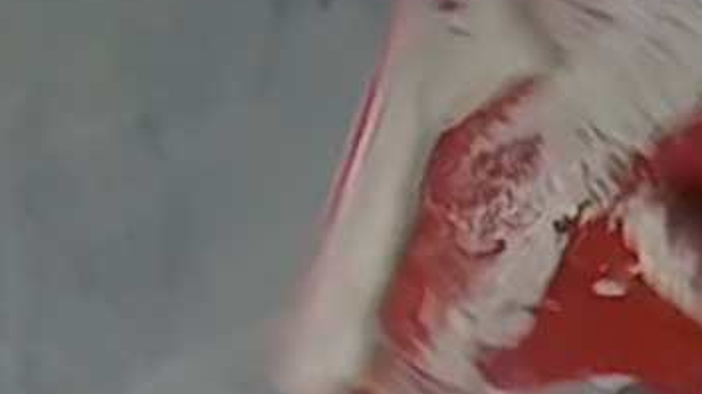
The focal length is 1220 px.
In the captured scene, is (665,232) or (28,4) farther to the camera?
(28,4)

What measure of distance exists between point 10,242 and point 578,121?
12.73 inches

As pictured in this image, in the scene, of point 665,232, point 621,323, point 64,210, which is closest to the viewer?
point 665,232

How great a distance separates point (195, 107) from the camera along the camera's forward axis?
1.689ft

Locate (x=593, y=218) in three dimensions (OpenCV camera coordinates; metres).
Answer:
(0.053, 0.005, 0.263)

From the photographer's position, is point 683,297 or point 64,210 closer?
point 683,297

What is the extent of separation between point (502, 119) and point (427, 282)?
0.143 ft

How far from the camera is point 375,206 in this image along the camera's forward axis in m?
0.26

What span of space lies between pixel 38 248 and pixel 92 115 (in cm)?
6.6

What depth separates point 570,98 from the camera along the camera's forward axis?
0.799 feet

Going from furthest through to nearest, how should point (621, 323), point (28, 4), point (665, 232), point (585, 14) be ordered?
point (28, 4), point (621, 323), point (665, 232), point (585, 14)

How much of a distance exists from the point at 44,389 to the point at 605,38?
40.3 centimetres

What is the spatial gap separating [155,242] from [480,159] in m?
0.32

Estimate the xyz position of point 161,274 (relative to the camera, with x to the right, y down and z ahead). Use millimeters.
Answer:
(-86, 35, 569)

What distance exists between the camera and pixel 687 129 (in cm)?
25.0

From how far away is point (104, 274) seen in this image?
1.803ft

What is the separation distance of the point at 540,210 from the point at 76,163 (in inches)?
11.22

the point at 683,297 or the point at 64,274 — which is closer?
the point at 683,297

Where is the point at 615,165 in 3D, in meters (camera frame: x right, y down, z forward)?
(0.056, -0.007, 0.255)

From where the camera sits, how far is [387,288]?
0.880 ft

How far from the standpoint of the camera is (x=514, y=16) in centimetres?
23.0

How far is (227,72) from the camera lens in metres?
0.52

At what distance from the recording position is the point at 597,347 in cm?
28.8
